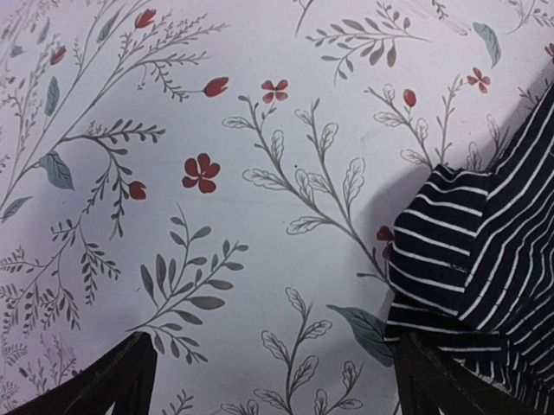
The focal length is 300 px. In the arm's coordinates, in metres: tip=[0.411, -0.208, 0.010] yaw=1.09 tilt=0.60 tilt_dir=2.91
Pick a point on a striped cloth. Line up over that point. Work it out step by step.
Striped cloth: at (472, 267)
Where the gripper would land: (279, 344)
Gap right in the image ~ 0.063 m
Gap up in the image ~ 0.029 m
Image right, in the arm's axes = (cos(yaw), sin(yaw)) = (cos(1.09), sin(1.09)) = (0.462, 0.887)
Image up, in the arm's axes = (-sin(yaw), cos(yaw)) = (-0.887, 0.462)
Move = gap right * image right + gap up * image up = 0.063 * (0.462, 0.887) + 0.029 * (-0.887, 0.462) = (0.003, 0.069) m
New position = tip + move = (0.411, -0.208) + (0.003, 0.069) = (0.414, -0.139) m
Length of the move = sqrt(0.003**2 + 0.069**2) = 0.069 m
Lined up already (within 0.02 m)? 0.069 >= 0.02, so no
